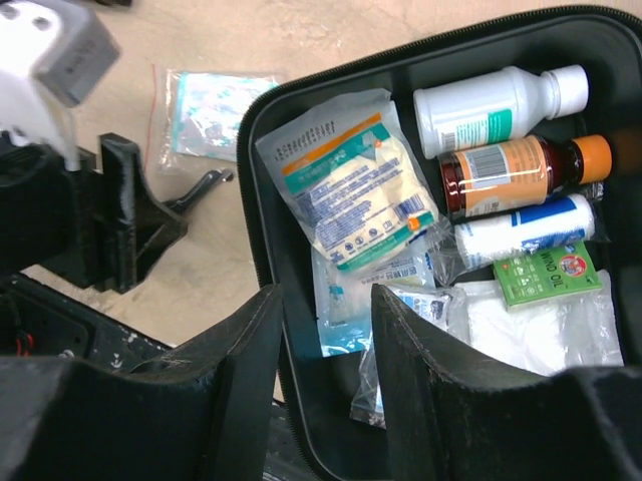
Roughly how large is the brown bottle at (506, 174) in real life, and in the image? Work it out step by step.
True size: about 9.9 cm
Edges: (444, 187), (611, 154)
Size in pixels = sqrt((611 - 444)^2 + (187 - 154)^2) = 170 px
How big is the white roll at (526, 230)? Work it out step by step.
True size: about 8.4 cm
Edges: (457, 248), (593, 213)
Size in pixels = sqrt((593 - 457)^2 + (248 - 213)^2) = 140 px
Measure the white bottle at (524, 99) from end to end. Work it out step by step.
True size: about 10.1 cm
Edges: (419, 123), (588, 85)
Size in pixels = sqrt((588 - 419)^2 + (123 - 85)^2) = 173 px
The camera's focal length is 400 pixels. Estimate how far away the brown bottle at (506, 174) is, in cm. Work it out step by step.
Depth = focal length * true size / size in pixels = 400 * 9.9 / 170 = 23.3 cm
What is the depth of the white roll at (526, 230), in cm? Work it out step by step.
Depth = focal length * true size / size in pixels = 400 * 8.4 / 140 = 24.0 cm
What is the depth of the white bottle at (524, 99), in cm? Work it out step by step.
Depth = focal length * true size / size in pixels = 400 * 10.1 / 173 = 23.4 cm
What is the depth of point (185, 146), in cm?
33.9
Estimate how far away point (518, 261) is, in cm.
26.4
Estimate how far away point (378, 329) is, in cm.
12.9
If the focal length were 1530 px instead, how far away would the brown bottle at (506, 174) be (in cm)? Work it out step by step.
Depth = focal length * true size / size in pixels = 1530 * 9.9 / 170 = 89.1 cm
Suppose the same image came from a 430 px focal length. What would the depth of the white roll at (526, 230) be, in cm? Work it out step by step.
Depth = focal length * true size / size in pixels = 430 * 8.4 / 140 = 25.8 cm
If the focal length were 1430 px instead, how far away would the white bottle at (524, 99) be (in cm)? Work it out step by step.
Depth = focal length * true size / size in pixels = 1430 * 10.1 / 173 = 83.5 cm
